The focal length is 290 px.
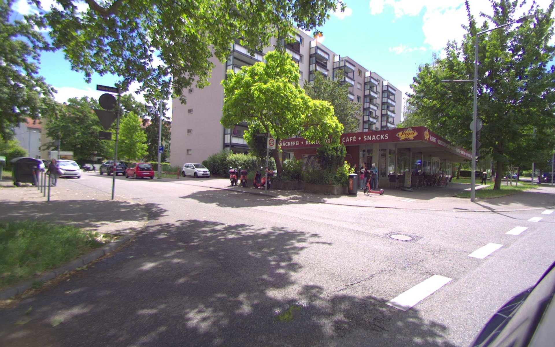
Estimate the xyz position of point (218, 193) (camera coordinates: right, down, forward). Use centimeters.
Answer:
(-281, 115, 1462)

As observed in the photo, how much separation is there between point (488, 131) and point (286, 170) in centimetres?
1344

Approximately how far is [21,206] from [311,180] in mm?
12119

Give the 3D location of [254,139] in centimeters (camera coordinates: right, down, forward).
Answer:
(-139, -207, 2037)

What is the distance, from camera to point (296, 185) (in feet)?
56.7

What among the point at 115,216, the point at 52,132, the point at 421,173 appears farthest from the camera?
the point at 52,132

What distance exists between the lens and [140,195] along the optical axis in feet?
44.0

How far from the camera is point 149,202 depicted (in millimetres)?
11224

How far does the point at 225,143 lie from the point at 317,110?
2246 centimetres

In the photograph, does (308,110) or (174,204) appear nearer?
(174,204)

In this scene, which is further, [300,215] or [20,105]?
[20,105]

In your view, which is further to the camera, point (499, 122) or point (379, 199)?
point (499, 122)

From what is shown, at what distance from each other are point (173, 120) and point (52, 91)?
21548 millimetres

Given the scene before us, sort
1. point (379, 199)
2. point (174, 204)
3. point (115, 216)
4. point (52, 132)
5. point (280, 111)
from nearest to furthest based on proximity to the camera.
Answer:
point (115, 216) < point (174, 204) < point (379, 199) < point (280, 111) < point (52, 132)

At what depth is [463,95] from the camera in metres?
23.1

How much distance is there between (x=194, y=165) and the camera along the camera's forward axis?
3249 cm

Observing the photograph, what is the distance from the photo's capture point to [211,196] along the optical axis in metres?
13.6

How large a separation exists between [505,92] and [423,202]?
10.9 m

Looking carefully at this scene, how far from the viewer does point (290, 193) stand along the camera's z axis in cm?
1501

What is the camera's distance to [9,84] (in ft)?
59.8

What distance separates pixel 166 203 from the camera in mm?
10962

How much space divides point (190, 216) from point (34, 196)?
688 centimetres

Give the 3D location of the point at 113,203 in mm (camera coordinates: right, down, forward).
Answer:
(-5710, 1149, 10234)
